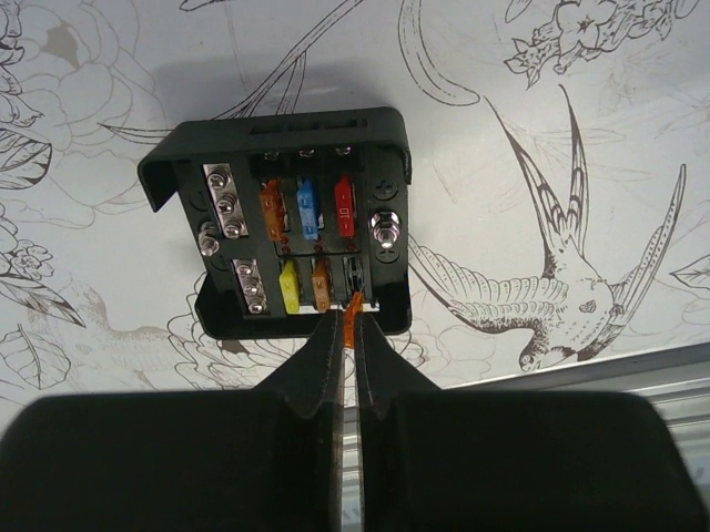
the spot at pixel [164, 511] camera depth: 29mm
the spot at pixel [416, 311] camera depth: 219mm
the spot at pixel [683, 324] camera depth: 220mm
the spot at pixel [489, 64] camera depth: 146mm
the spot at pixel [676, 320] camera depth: 219mm
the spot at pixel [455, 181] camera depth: 174mm
